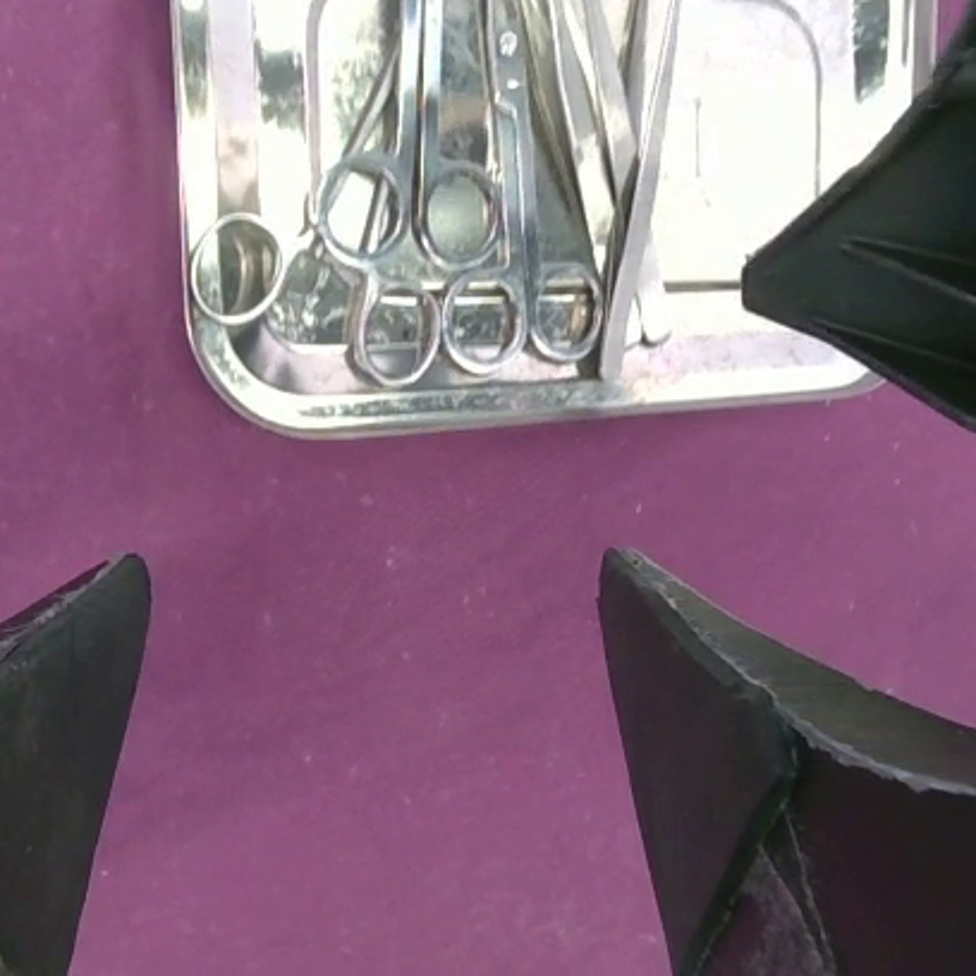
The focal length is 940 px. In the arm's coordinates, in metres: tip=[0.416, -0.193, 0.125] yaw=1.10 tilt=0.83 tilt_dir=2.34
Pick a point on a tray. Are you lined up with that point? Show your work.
Tray: at (771, 44)
Where the gripper would land if lowered straight down: (256, 473)
Error right in the picture ≈ 0.163 m
Error up in the picture ≈ 0.131 m
Picture right, in the arm's axes = (cos(yaw), sin(yaw)) = (cos(1.10), sin(1.10)) = (0.454, 0.891)
Picture up, in the arm's axes = (-sin(yaw), cos(yaw)) = (-0.891, 0.454)
Move = error right · picture right + error up · picture up = 0.163 · (0.454, 0.891) + 0.131 · (-0.891, 0.454) = (-0.043, 0.205) m
New position = tip + move = (0.416, -0.193) + (-0.043, 0.205) = (0.373, 0.012) m
Length of the move = √((-0.043)² + 0.205²) = 0.209 m
Lined up (within 0.02 m)? 0.209 ≥ 0.02, so no
